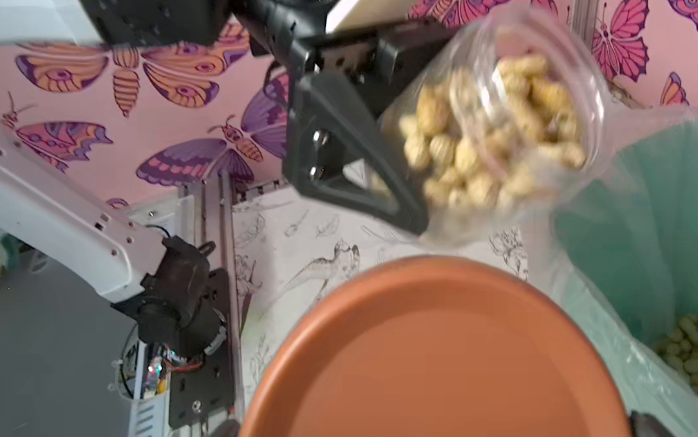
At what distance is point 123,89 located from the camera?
720mm

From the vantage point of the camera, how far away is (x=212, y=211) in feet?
2.598

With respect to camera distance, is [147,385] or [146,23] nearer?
[146,23]

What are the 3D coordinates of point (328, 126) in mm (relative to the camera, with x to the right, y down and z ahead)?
(-7, -38, 195)

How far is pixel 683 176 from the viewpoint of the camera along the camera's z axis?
311mm

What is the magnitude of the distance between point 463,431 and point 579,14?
90.0 cm

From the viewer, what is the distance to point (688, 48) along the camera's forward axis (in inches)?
22.51

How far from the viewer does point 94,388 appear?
2.041ft

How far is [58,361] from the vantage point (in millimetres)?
667

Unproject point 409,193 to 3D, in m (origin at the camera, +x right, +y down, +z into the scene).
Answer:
(0.028, -0.011, 0.188)

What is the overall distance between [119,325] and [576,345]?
0.699 metres

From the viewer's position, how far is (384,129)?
213 mm

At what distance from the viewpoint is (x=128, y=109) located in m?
0.740

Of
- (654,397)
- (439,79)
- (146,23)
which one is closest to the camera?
(439,79)

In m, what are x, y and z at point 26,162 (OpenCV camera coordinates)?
(-0.267, -0.047, 0.434)

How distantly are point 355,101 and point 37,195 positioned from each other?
359 mm

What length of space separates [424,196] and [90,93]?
680mm

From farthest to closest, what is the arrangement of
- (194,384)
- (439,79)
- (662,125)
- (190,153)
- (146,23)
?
1. (190,153)
2. (194,384)
3. (662,125)
4. (146,23)
5. (439,79)

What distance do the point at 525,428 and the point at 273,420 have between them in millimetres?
49

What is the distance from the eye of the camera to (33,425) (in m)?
0.613

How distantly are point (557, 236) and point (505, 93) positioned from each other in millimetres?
149

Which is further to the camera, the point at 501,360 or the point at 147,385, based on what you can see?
the point at 147,385

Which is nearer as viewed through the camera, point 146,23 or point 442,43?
point 442,43
